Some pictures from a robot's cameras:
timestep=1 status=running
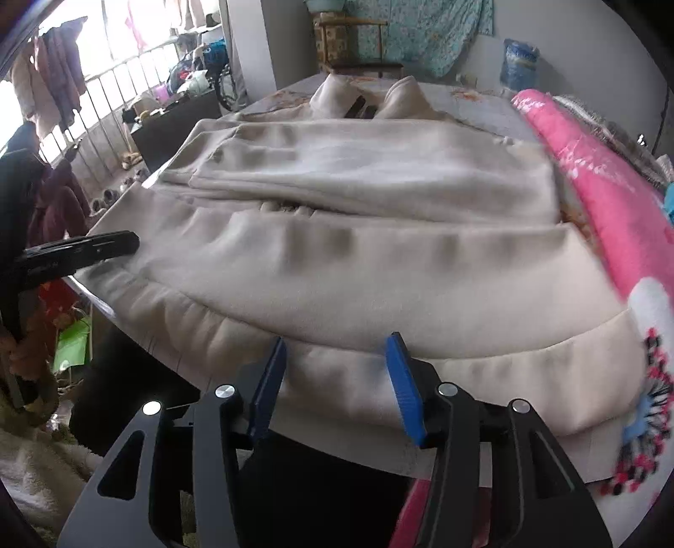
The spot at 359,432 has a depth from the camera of eleven centimetres.
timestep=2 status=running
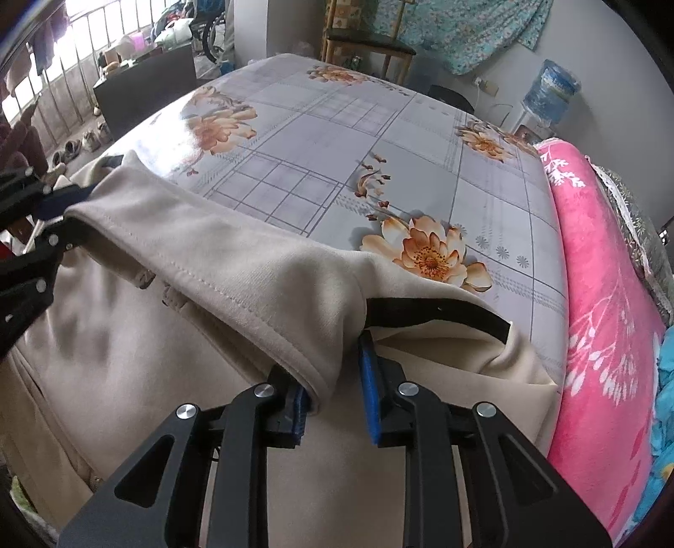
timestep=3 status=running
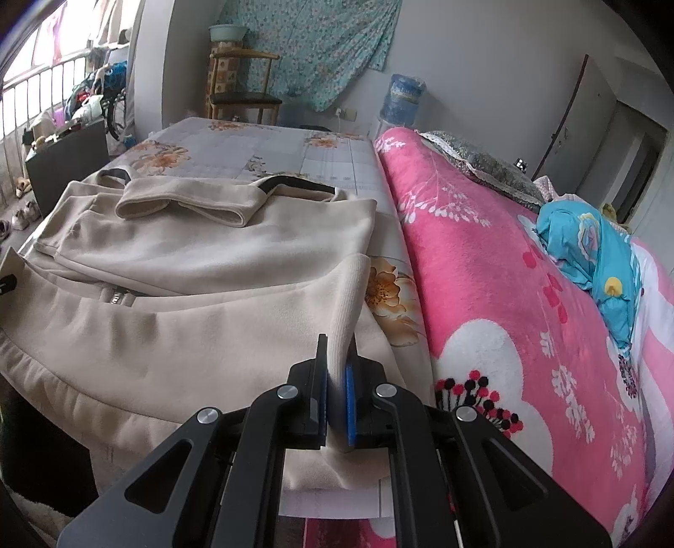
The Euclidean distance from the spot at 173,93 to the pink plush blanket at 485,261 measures one hundred ninety-eight centimetres.
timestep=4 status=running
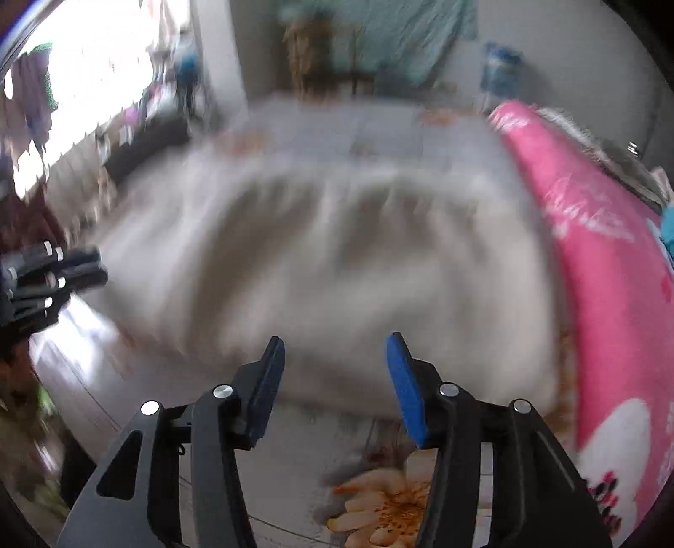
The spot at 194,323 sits fifteen centimetres from the camera.
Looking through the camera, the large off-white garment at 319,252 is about eighteen centimetres away.
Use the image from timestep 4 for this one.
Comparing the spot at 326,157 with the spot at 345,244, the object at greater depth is the spot at 326,157.
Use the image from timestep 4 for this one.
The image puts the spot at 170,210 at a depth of twenty-two centimetres.
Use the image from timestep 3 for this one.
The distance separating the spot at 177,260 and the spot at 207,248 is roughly three centimetres.
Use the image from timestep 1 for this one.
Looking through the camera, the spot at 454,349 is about twelve centimetres away.
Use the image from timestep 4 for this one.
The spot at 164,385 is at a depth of fifteen centimetres.
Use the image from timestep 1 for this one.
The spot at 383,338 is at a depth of thirteen centimetres.
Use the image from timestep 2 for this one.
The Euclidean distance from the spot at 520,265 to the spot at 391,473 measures twenty-one centimetres.
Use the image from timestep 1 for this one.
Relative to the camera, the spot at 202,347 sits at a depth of thirteen centimetres.
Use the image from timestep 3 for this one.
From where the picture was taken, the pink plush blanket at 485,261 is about thirty-two centimetres away.
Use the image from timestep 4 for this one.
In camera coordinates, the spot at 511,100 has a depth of one hundred five centimetres.
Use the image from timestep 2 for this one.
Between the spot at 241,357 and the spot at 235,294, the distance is four centimetres.
